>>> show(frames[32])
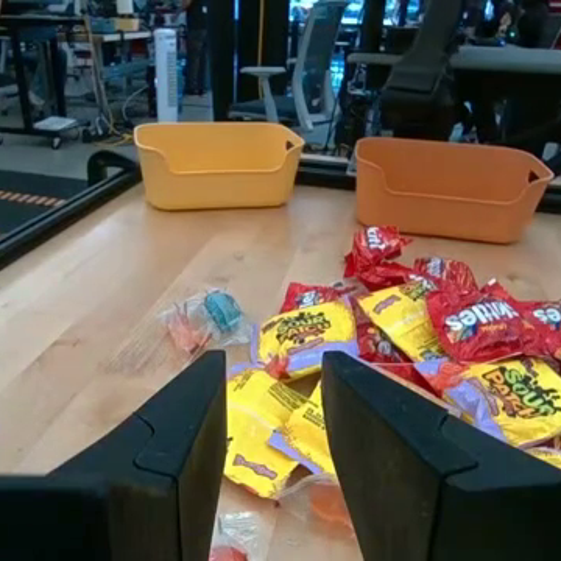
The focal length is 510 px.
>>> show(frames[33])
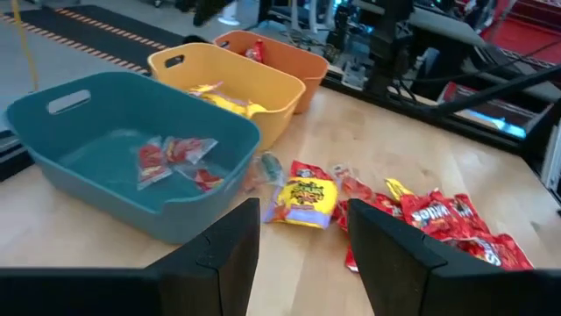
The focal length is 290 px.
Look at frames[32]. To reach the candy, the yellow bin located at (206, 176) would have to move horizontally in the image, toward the right.
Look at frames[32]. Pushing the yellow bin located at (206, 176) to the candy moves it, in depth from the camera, closer
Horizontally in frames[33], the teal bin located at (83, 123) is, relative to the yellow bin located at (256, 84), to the left.
